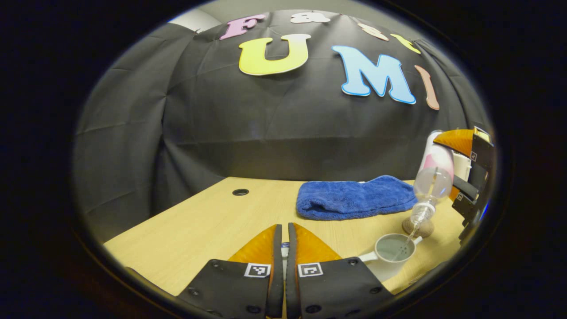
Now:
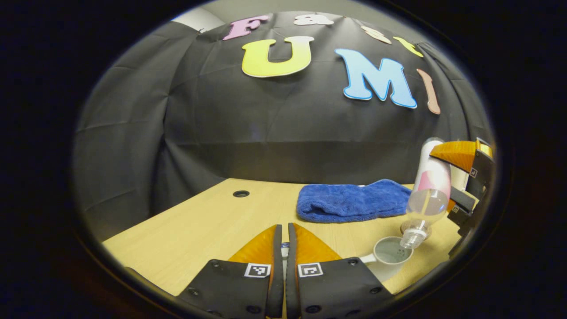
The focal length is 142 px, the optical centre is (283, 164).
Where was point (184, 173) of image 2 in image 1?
[183, 173]
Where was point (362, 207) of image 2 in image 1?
[363, 204]
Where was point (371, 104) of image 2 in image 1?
[370, 100]
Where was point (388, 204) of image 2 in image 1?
[389, 200]
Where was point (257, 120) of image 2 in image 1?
[255, 118]
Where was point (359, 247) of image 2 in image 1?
[359, 244]
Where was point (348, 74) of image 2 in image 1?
[346, 70]
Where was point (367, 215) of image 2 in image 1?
[368, 212]
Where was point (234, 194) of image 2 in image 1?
[233, 192]
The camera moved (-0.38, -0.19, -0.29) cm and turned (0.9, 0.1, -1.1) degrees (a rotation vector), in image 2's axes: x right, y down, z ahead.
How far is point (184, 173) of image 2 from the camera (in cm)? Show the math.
In image 1: (183, 173)
Lens distortion: too large to triangulate
Estimated depth ≈ 59.8 cm
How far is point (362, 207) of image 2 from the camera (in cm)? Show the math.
In image 1: (363, 204)
Lens distortion: too large to triangulate
Estimated depth ≈ 30.7 cm
